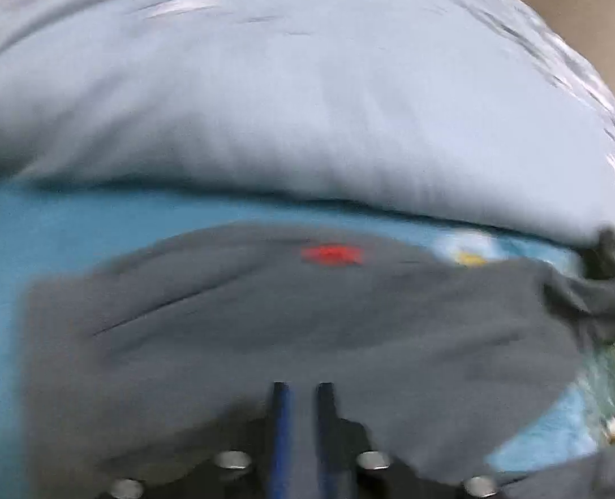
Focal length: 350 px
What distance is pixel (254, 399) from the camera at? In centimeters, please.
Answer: 15.7 centimeters
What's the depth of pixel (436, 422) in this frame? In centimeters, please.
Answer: 17.7 centimeters
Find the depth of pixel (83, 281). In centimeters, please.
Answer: 15.7 centimeters
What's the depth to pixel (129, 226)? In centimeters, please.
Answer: 17.6 centimeters
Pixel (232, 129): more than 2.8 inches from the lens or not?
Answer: yep
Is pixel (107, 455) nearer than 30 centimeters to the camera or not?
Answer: yep
